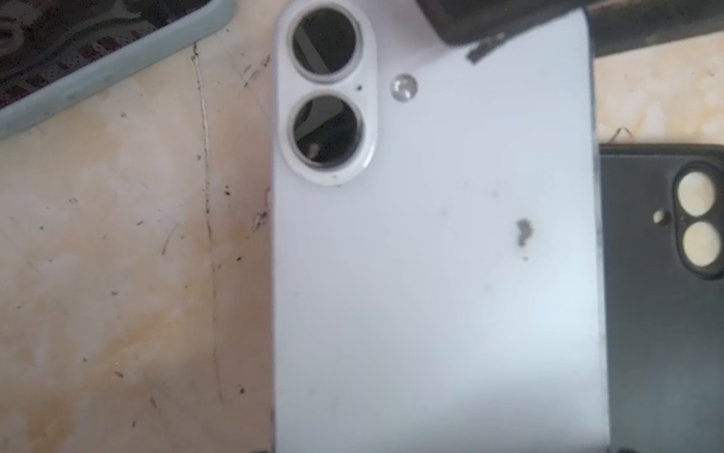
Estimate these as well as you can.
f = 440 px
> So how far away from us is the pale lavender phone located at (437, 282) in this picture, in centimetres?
Around 9.1 centimetres.
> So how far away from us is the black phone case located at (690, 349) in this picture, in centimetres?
Around 13.8 centimetres.
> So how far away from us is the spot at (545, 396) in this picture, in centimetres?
Around 8.7 centimetres.
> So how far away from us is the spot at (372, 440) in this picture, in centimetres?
Around 9.4 centimetres.
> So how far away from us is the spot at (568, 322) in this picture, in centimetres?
Around 8.6 centimetres.
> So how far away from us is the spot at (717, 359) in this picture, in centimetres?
Around 13.6 centimetres.
